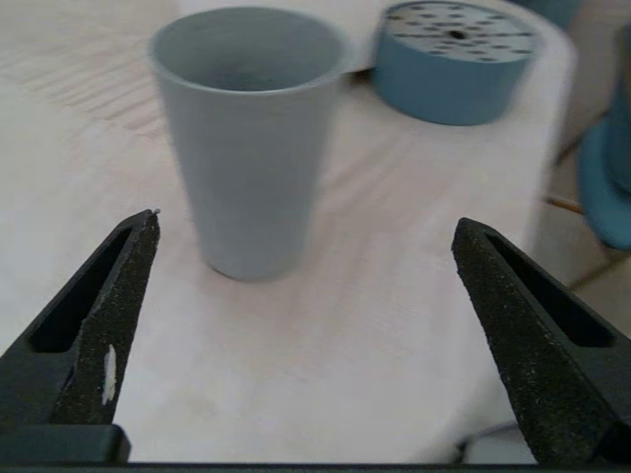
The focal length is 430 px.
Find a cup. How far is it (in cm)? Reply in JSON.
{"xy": [248, 61], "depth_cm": 20.7}
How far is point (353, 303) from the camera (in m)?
0.229
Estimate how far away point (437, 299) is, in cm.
23.1
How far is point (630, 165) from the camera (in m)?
0.740
